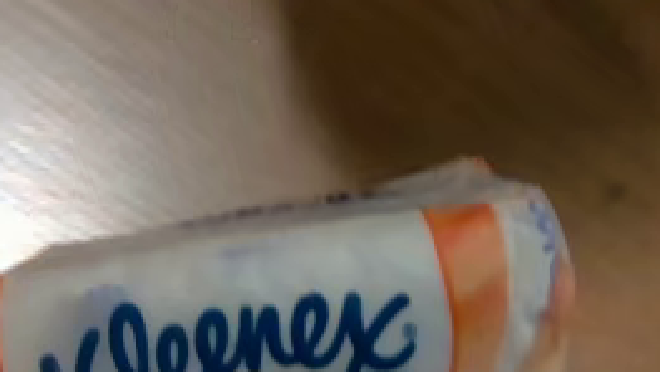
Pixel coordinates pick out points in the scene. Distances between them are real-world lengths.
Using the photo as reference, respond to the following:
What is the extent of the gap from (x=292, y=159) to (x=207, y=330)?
0.07 m

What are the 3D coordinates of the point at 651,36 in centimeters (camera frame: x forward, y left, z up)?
(13.1, -5.1, 2.4)

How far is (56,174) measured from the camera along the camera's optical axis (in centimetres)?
13.3

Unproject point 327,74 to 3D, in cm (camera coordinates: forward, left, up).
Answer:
(13.0, 0.0, 1.8)

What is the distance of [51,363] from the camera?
6.3 cm

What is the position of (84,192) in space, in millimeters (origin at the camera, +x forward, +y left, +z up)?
(135, 41, -1)

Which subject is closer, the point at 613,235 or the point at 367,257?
the point at 367,257

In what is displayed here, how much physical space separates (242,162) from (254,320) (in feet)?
0.24

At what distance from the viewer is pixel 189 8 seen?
0.408ft

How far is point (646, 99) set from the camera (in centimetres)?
13.5

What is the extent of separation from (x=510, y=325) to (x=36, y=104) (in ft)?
0.30

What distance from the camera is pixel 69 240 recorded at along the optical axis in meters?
0.14

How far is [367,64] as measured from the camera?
12.9 cm

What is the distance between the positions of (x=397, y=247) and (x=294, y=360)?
1.2 centimetres

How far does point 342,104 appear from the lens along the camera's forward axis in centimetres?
13.2

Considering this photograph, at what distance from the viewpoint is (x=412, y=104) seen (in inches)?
5.23

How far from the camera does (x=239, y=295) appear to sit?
0.206 ft

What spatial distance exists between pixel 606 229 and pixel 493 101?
3.3 centimetres

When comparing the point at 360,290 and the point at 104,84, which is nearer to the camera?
the point at 360,290

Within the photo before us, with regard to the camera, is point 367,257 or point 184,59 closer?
point 367,257

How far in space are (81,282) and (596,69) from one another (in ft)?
0.32
